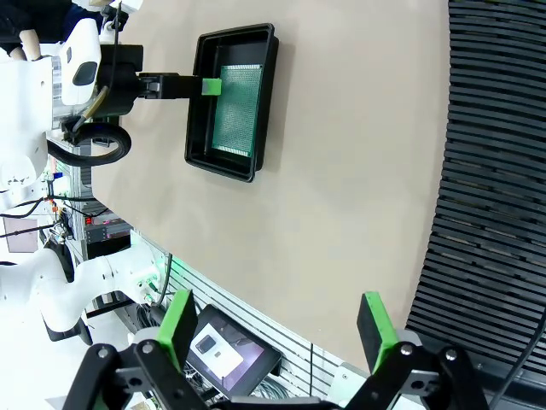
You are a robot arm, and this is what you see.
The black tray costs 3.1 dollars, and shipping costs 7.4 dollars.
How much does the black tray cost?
The black tray costs 3.1 dollars.
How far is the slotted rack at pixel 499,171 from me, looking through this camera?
approximately 19.3cm
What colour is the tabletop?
The tabletop is beige.
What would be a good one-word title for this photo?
Robotics
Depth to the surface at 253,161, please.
approximately 34.8cm
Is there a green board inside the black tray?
Yes, a green board is lying in the black tray.
